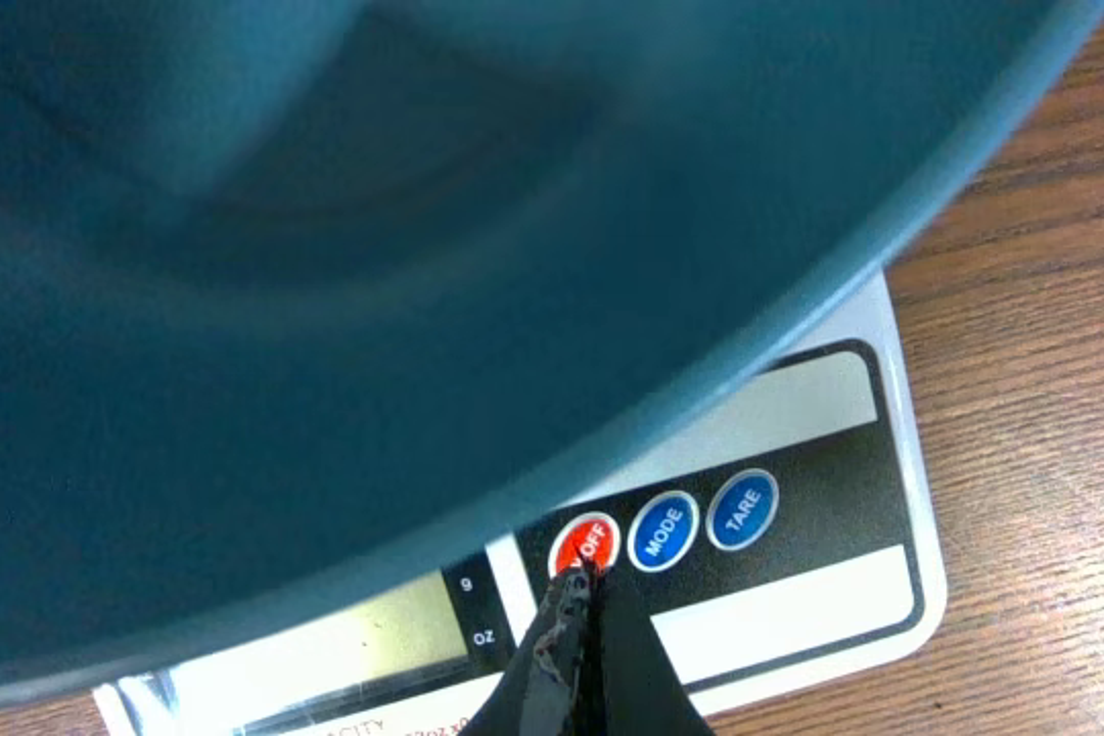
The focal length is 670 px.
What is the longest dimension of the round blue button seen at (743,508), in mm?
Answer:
around 16 mm
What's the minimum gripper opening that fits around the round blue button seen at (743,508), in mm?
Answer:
That'd be about 11 mm.
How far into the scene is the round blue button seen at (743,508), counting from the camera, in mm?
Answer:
Approximately 117 mm.
